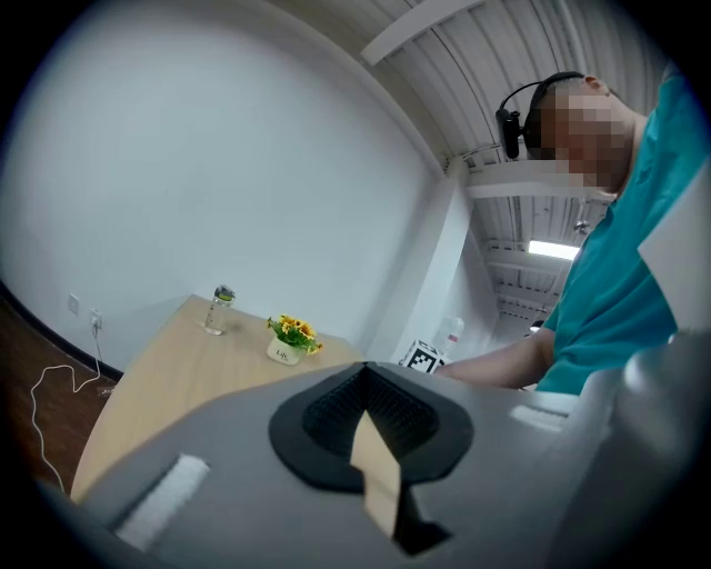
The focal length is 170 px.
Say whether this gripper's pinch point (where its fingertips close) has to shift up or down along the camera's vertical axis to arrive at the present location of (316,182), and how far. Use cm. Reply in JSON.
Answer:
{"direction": "up", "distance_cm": 63.8}

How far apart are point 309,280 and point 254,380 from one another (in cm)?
66.4

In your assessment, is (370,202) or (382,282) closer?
(370,202)

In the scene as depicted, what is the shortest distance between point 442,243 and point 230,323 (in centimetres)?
157.8

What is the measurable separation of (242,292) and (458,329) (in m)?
1.966

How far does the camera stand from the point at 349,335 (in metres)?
1.246

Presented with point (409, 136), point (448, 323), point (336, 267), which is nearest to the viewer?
point (336, 267)

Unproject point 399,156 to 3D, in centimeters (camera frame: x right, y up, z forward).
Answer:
(35.8, 105.8, 118.8)

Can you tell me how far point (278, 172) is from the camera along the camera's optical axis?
75.7 cm

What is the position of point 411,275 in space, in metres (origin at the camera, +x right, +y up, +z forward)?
(0.467, 0.063, 1.380)

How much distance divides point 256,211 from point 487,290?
4.479 meters

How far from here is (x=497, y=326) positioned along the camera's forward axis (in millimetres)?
4060

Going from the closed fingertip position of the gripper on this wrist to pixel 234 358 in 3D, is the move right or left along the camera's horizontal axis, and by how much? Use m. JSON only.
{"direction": "left", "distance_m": 0.389}

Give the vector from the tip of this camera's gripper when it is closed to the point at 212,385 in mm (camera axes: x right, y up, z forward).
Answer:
(-352, -193, 181)

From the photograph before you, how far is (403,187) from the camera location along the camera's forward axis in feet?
4.207

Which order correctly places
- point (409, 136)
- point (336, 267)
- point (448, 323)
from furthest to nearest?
point (448, 323) → point (409, 136) → point (336, 267)

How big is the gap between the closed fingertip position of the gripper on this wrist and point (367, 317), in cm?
123.3

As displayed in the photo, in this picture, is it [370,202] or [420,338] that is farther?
[420,338]

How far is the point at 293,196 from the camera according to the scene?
0.835 m

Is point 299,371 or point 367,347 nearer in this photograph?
point 299,371

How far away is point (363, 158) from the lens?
3.333 ft

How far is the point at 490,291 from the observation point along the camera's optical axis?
3576 mm

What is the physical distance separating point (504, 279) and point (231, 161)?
17.618 ft

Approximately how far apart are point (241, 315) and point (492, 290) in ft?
16.742

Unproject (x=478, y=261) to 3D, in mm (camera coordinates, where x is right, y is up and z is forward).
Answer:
(2194, 374, 2632)

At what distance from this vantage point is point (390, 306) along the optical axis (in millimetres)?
1413

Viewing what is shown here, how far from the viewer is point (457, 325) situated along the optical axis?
1642mm
